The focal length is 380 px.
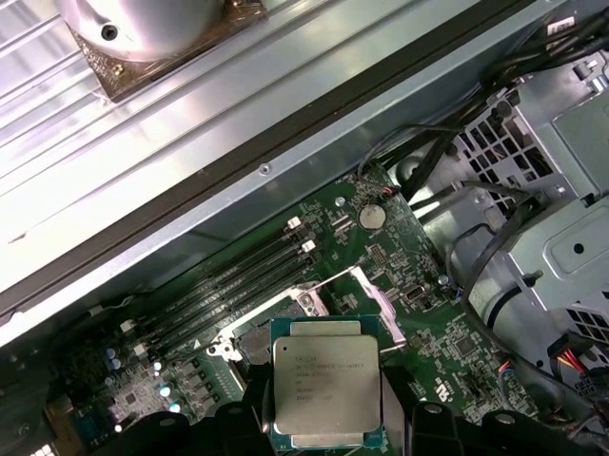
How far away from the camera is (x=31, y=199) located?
1.030ft

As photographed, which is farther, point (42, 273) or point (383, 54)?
point (383, 54)

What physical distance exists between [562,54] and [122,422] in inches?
15.24

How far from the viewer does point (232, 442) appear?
0.296ft

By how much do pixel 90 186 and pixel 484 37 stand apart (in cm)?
30.3

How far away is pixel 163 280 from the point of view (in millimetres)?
294

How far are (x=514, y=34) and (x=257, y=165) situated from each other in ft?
0.425

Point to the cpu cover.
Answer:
[376,299]

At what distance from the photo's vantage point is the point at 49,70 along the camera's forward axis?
0.322 m

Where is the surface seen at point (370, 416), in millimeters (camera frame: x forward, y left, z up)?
(145, -26, -71)

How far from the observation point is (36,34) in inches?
12.77

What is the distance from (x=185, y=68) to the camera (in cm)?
31.9

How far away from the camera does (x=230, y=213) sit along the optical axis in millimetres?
210

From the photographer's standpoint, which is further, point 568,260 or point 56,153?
point 56,153

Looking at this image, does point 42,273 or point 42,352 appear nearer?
point 42,273

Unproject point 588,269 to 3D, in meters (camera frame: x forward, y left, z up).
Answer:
(0.211, -0.161, -0.021)

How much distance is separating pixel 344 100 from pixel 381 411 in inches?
4.89

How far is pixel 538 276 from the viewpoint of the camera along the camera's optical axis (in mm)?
211
